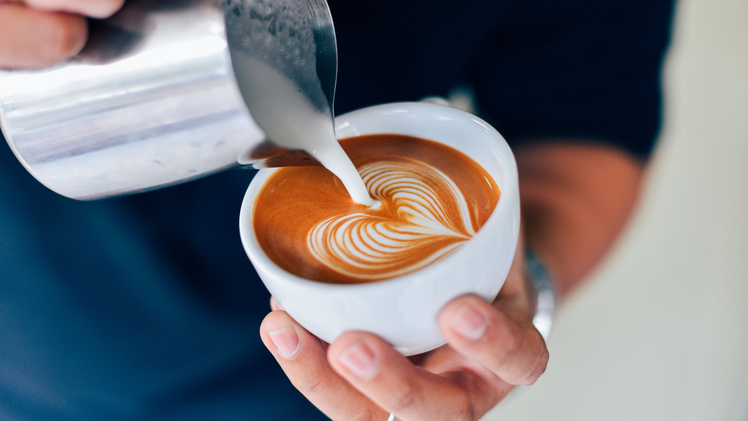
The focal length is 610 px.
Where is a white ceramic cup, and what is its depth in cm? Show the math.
Pixel: (419, 287)
Edge pixels: (311, 332), (504, 141)
Apparent span = sqrt((504 - 311)^2 + (332 - 141)^2) = 272 px
Actual span: about 8.7 cm
Distance from the camera = focal length * actual span / apparent span = 610 * 8.7 / 272 = 19.5 cm
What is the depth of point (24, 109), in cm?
17.6
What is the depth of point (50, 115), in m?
0.18
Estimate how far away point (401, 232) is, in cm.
22.2
